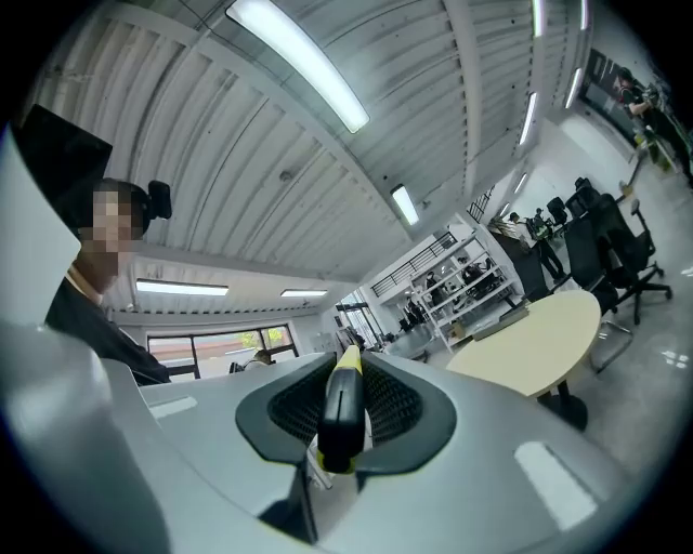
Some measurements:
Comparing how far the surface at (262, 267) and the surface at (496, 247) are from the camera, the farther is the surface at (496, 247).
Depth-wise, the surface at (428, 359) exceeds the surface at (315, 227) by ninety-seven centimetres.
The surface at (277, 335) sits four hundred thirty centimetres from the camera.
